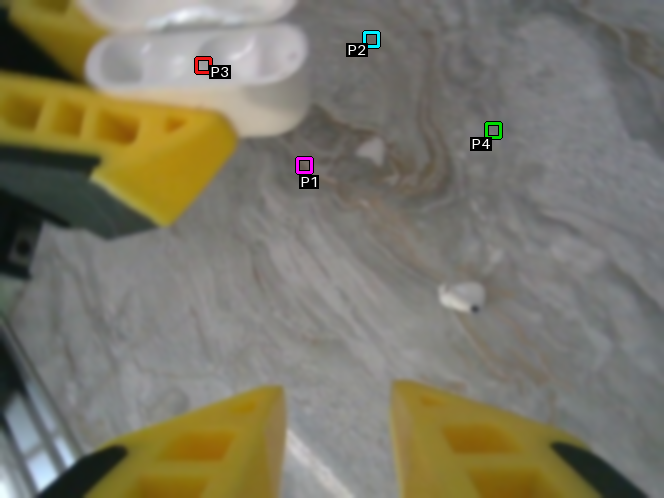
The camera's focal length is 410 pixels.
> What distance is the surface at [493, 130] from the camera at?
Approx. 23.5 cm.
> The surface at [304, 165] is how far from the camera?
Approx. 28.5 cm.
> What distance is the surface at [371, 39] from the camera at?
Approx. 29.4 cm.
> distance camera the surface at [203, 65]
Approx. 9.9 cm.
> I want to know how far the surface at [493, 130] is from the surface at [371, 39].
Approx. 12.1 cm.
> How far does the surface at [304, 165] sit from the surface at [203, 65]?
Approx. 18.7 cm.
